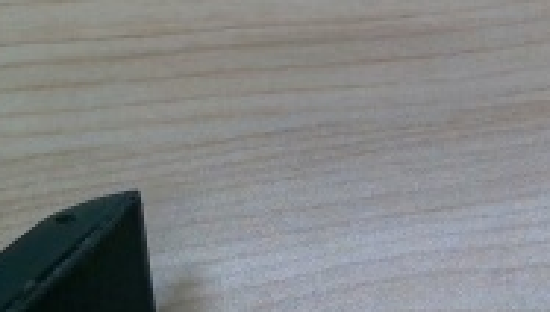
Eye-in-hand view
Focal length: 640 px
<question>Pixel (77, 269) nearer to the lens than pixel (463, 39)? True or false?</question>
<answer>True</answer>
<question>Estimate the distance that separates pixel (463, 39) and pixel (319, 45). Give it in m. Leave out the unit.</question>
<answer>0.028</answer>
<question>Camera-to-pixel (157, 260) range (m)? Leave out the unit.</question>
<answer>0.110</answer>
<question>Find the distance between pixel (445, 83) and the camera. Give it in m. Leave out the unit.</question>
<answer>0.116</answer>
